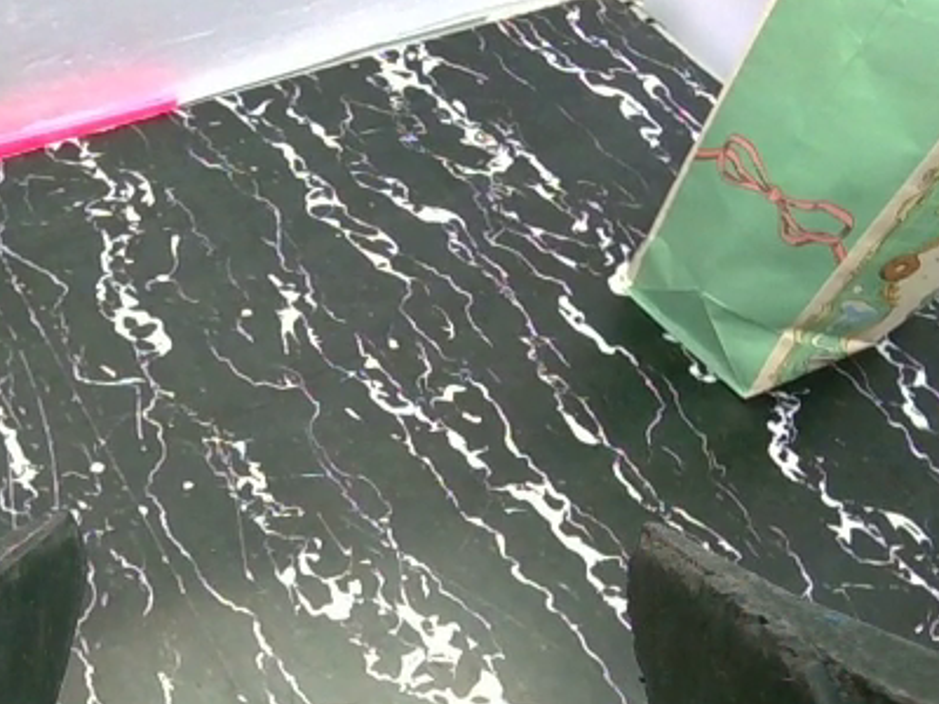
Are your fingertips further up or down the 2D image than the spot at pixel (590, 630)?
up
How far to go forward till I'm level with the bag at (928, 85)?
about 30.1cm
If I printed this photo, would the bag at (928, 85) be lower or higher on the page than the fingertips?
higher
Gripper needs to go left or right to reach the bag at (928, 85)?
right
